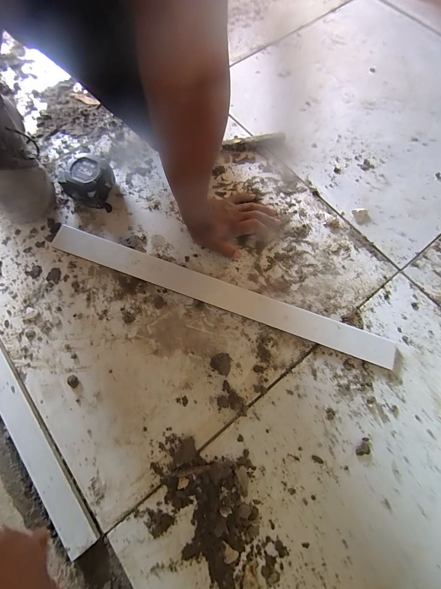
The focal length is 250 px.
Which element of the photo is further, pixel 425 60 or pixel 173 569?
pixel 425 60

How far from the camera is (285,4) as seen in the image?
0.76m

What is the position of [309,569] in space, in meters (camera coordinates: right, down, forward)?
(0.114, 0.350, 0.317)

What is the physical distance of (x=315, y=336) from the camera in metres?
0.40

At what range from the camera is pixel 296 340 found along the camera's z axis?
0.41 meters

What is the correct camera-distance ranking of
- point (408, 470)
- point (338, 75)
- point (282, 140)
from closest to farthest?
point (408, 470) → point (282, 140) → point (338, 75)

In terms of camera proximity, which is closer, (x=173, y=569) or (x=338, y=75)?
(x=173, y=569)

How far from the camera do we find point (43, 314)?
41.9cm

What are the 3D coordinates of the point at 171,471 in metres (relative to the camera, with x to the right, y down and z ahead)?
(-0.068, 0.247, 0.349)

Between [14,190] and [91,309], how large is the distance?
25.1 centimetres

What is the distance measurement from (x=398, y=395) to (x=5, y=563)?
1.577ft

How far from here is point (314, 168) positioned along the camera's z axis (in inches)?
20.63

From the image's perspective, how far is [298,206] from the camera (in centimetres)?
49.2

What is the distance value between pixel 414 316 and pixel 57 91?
895mm

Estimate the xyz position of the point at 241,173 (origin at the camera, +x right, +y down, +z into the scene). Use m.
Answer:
(0.044, -0.250, 0.517)

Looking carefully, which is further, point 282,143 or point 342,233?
point 282,143

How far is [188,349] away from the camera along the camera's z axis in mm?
401

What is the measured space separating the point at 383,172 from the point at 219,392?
21.40 inches

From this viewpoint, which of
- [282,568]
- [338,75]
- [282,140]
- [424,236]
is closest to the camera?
[282,568]

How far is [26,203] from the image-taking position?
44.3cm

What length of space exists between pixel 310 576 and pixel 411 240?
54.0 cm

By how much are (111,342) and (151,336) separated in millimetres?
65

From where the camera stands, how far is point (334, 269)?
0.45 m
